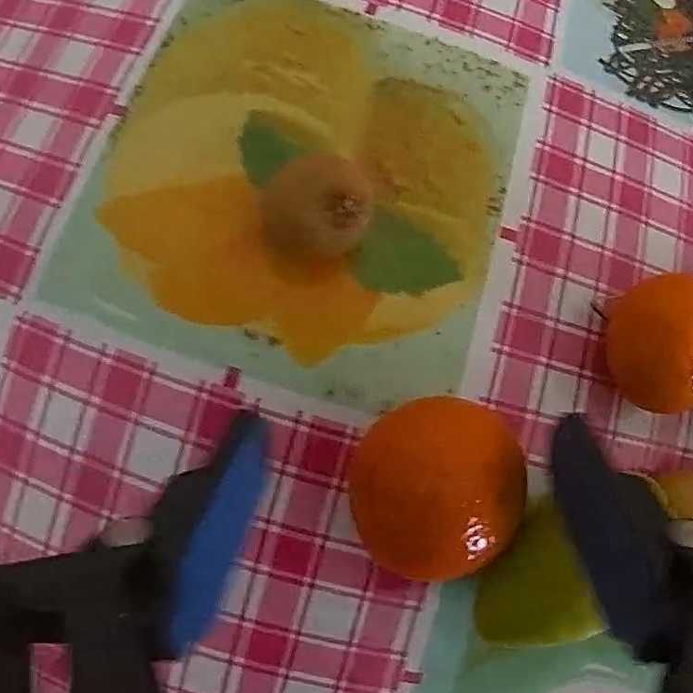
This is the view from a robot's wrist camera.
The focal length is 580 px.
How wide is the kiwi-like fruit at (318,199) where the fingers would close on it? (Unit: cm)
2.6 centimetres
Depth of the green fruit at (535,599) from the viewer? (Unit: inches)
4.1 inches
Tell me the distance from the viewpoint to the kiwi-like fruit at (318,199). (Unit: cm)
12.6 centimetres
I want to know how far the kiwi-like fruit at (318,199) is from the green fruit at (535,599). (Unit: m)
0.099 metres
